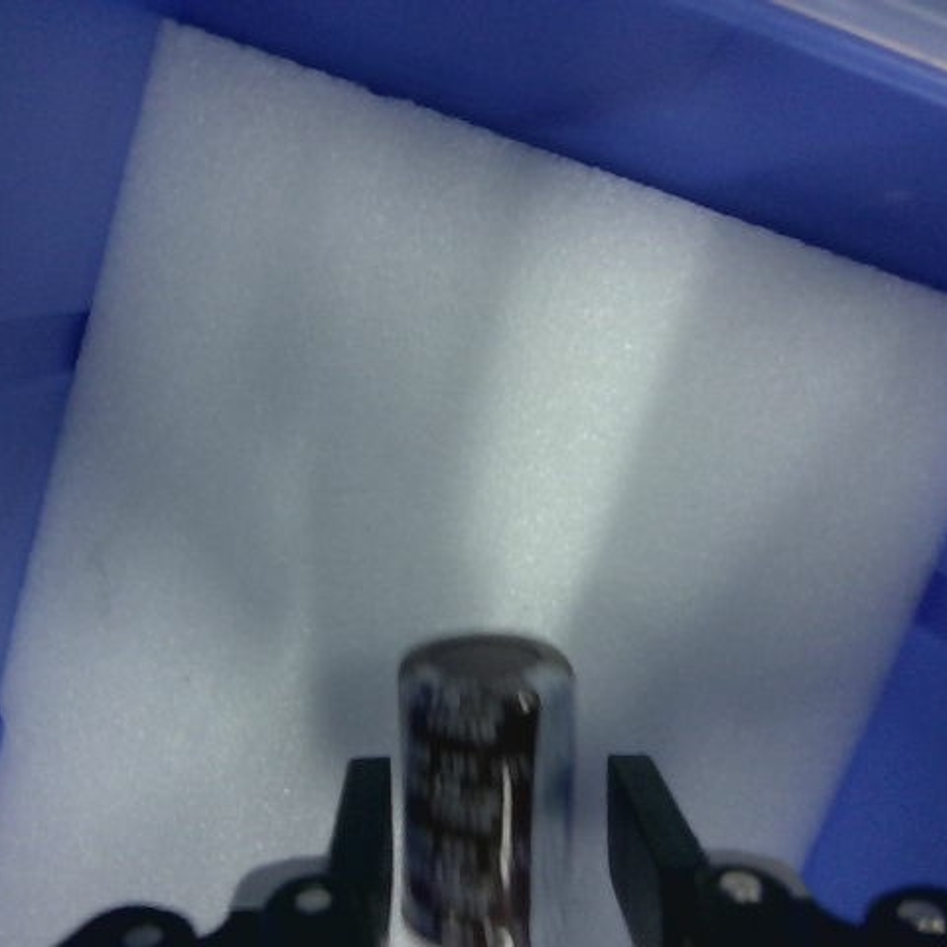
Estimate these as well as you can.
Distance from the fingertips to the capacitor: 2.3 cm.
